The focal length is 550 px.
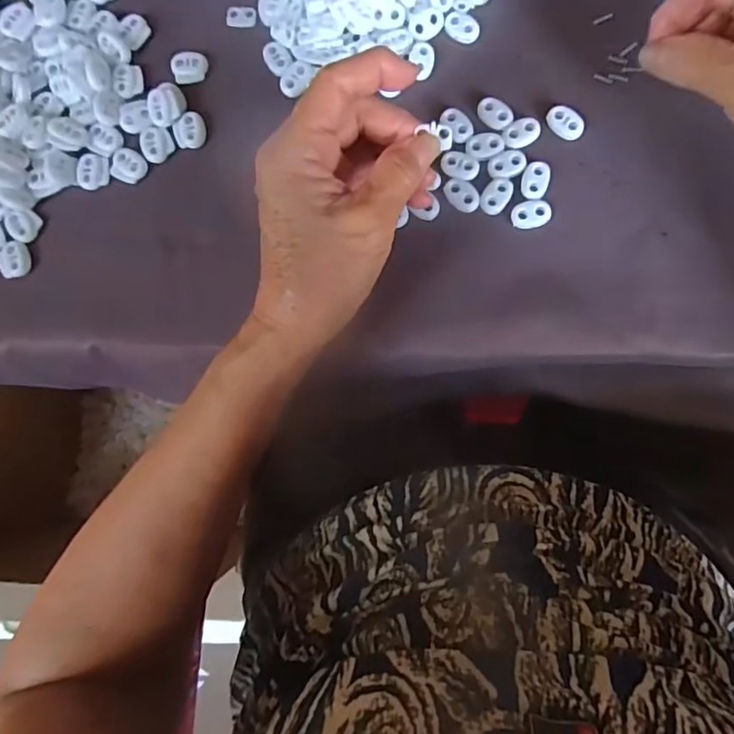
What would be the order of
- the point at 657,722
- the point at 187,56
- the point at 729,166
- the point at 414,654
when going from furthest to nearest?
the point at 187,56 → the point at 729,166 → the point at 414,654 → the point at 657,722

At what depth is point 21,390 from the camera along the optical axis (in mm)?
754

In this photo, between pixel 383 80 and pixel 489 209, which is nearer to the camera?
pixel 383 80

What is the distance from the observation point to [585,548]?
0.271m

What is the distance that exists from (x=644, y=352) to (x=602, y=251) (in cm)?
6.1

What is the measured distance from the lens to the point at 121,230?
1.144ft

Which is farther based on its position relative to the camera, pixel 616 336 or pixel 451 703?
pixel 616 336

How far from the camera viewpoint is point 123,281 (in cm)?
34.5

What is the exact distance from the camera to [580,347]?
0.298m

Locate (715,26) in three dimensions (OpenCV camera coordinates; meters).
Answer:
(0.176, -0.172, 0.254)

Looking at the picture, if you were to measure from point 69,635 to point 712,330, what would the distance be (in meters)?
0.364

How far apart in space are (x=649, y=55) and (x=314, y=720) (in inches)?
13.27

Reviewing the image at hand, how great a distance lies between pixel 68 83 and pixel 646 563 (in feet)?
1.445

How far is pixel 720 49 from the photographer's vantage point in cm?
23.1

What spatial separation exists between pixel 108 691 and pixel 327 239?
0.793ft

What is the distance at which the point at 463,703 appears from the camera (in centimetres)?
20.9

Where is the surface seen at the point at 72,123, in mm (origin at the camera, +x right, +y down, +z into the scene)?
(-181, -152, 350)

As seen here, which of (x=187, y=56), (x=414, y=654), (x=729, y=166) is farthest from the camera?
(x=187, y=56)

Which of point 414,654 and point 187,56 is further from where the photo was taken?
point 187,56

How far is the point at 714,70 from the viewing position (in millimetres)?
236

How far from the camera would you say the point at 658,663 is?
229 mm

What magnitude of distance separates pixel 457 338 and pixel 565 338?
6.1 cm

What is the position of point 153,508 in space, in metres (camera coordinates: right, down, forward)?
(-0.100, 0.067, 0.273)
